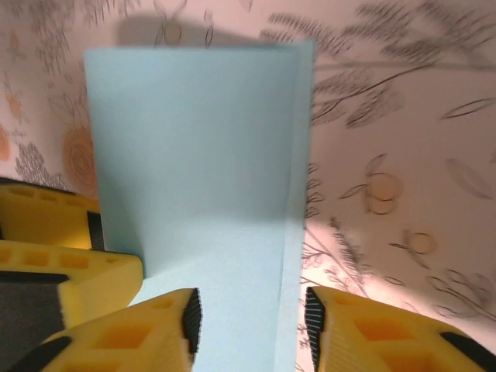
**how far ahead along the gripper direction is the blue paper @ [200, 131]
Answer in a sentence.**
For the fingertips to be even with the blue paper @ [200, 131], the arm must advance 0.045 metres.

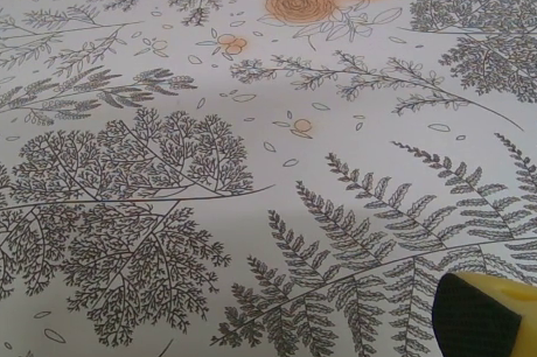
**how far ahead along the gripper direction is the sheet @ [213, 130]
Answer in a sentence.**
For the fingertips to be even with the sheet @ [213, 130], the arm must advance 0.122 metres.

